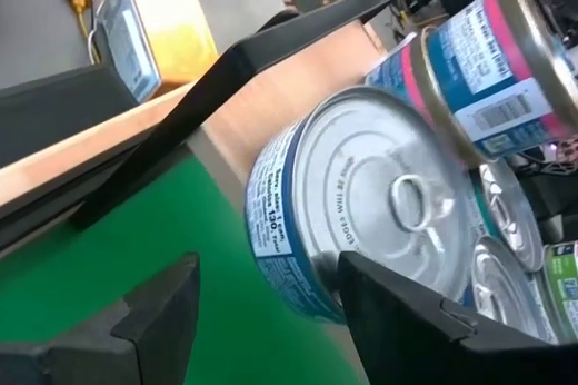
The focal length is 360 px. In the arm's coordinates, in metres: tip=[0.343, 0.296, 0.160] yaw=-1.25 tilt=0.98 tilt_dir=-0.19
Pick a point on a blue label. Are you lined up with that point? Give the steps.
Blue label: at (281, 223)
Going straight down, the gripper lands at: (271, 266)
Offset right in the picture ≈ -0.003 m
Offset up in the picture ≈ 0.010 m
Picture right, in the arm's axes = (cos(yaw), sin(yaw)) = (cos(-1.25), sin(-1.25)) = (0.315, -0.949)
Picture up, in the arm's axes = (-sin(yaw), cos(yaw)) = (0.949, 0.315)
Move = offset right × picture right + offset up × picture up = -0.003 × (0.315, -0.949) + 0.010 × (0.949, 0.315) = (0.009, 0.006) m
Goal = tip + move = (0.343, 0.296) + (0.009, 0.006) = (0.352, 0.302) m
Distance to move = √(0.009² + 0.006²) = 0.011 m
Lined up (within 0.02 m)? 0.011 < 0.02, so yes
